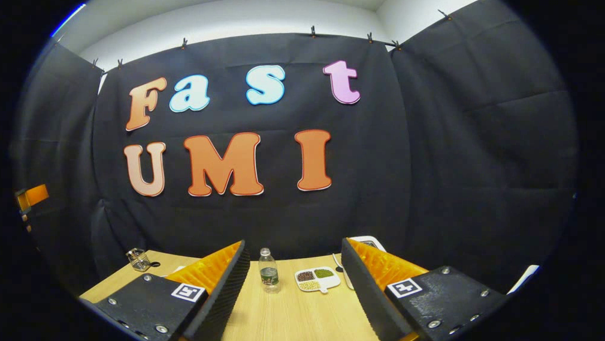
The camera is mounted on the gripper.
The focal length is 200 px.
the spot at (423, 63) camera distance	77.9 centimetres
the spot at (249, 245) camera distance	79.7 centimetres
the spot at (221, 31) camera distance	88.6 centimetres
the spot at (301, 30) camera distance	99.1 centimetres
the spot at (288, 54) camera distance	81.8 centimetres
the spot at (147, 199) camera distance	67.7 centimetres
